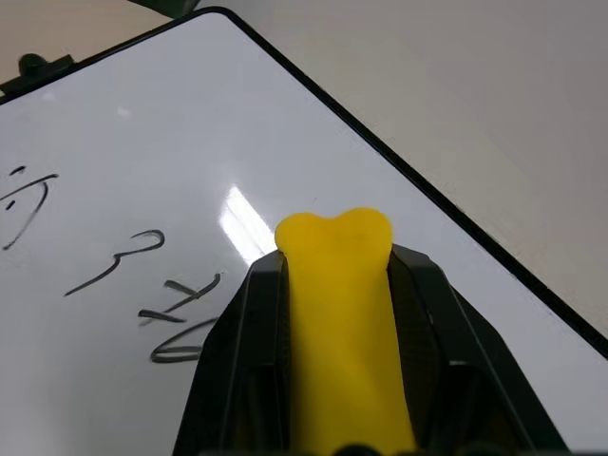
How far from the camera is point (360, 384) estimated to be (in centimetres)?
8.1

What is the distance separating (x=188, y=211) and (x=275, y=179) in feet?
0.106

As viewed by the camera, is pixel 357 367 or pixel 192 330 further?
pixel 192 330

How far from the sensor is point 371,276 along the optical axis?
92mm

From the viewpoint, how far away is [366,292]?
90 mm

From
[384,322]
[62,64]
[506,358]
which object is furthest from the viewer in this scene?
[62,64]

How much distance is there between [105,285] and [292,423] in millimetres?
76

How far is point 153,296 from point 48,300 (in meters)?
0.034

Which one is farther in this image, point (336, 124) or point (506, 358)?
point (336, 124)

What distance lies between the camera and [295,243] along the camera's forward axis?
0.097 m

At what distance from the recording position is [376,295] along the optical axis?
0.090 metres

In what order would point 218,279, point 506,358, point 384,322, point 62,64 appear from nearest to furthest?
point 506,358 < point 384,322 < point 218,279 < point 62,64

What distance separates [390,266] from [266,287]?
33 mm

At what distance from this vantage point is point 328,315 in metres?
0.088

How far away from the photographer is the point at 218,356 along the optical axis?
0.065 meters

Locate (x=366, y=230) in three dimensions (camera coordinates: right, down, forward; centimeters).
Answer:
(1.7, 0.1, 9.8)

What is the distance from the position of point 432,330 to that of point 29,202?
0.142 meters

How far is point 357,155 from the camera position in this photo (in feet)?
0.431

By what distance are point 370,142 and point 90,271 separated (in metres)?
0.106

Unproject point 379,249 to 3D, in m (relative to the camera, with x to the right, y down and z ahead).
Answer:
(0.020, 0.006, 0.095)

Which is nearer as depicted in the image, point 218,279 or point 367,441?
point 367,441

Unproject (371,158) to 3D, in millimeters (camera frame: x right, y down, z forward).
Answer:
(25, -24, 130)

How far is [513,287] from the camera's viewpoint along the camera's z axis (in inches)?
4.16
